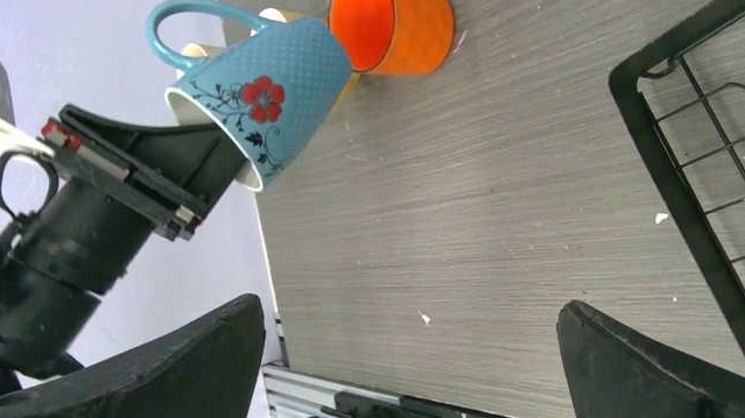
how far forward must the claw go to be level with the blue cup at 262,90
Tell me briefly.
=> Something like 18.0 centimetres.
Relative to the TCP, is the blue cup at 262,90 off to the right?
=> no
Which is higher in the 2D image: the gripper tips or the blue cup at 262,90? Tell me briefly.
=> In the 2D image, the blue cup at 262,90 appears higher than the gripper tips.
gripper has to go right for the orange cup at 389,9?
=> no
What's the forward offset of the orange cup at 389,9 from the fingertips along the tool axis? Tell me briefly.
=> Close to 33.6 centimetres.
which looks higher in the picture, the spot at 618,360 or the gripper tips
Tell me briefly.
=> In the picture, the gripper tips appear higher than the spot at 618,360.
